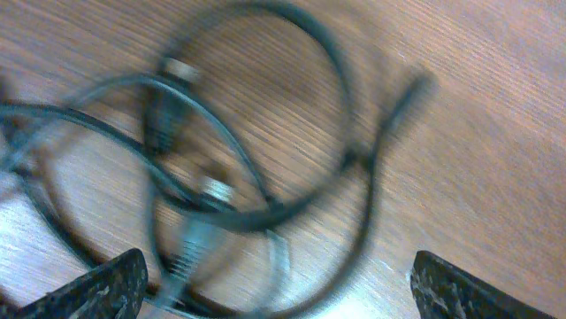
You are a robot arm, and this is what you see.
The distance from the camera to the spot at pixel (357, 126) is 6.1 inches.
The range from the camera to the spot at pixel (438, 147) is 6.2 inches.
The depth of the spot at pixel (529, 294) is 6.5 inches.
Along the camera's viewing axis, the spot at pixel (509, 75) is 6.2 inches out.
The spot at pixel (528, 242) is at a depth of 6.4 inches.
